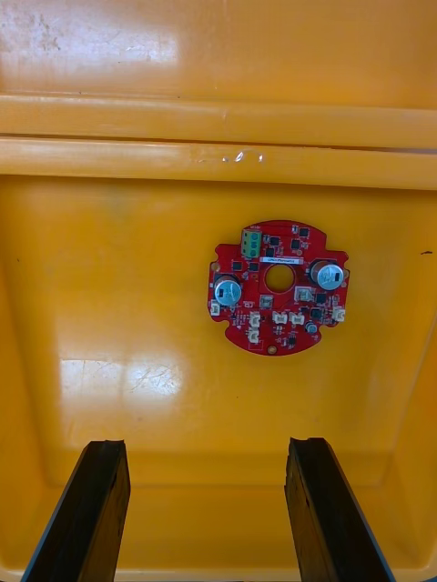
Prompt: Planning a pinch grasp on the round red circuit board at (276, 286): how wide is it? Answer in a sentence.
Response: To fit around the round red circuit board at (276, 286), the fingers should spread 8.9 cm.

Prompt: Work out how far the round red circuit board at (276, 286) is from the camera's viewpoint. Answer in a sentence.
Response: The estimated depth of the round red circuit board at (276, 286) from the camera is 23.4 cm.

